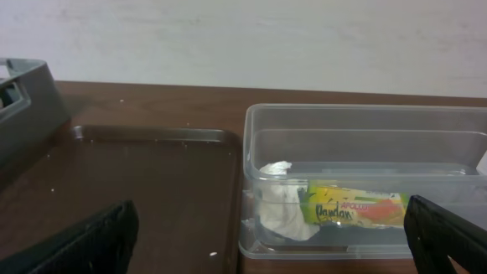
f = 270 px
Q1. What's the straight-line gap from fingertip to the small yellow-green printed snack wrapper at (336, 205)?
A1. Roughly 224 mm.

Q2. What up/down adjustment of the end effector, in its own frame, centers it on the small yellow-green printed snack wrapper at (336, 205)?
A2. Down 135 mm.

